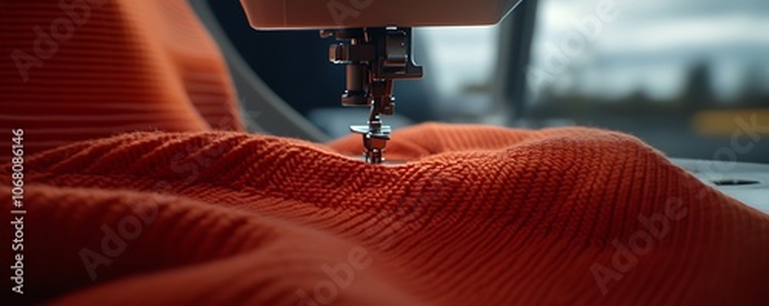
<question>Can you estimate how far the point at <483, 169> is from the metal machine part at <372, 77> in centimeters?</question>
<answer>8.1 cm</answer>
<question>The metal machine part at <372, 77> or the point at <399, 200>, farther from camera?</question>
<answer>The metal machine part at <372, 77></answer>
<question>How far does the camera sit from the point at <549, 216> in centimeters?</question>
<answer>36.7 cm</answer>
